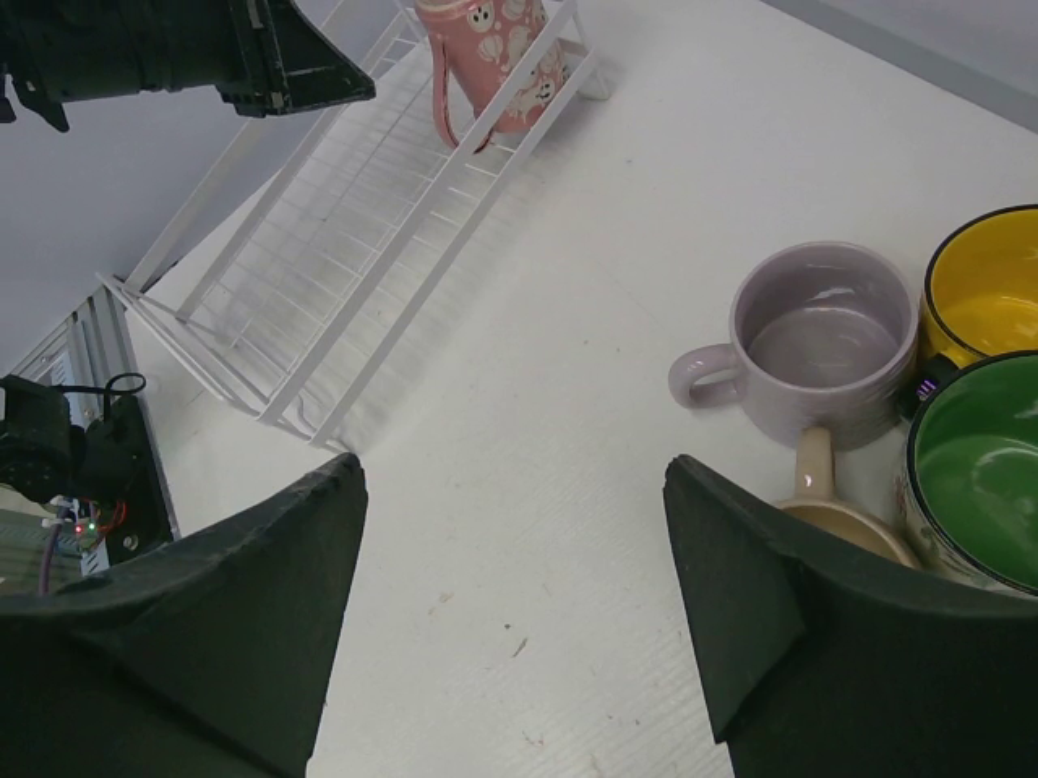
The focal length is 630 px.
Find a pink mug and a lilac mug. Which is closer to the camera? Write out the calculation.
Pink mug: pixel (477, 36), depth ≈ 44.9 cm
Lilac mug: pixel (823, 323), depth ≈ 40.7 cm
Comparison: 40.7 < 44.9
Answer: lilac mug
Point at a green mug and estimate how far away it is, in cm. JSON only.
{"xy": [967, 478], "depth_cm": 34.3}
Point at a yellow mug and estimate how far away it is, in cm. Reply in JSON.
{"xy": [978, 307], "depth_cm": 36.6}
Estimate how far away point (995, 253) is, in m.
0.331
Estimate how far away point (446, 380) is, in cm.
52.1
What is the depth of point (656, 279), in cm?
47.7
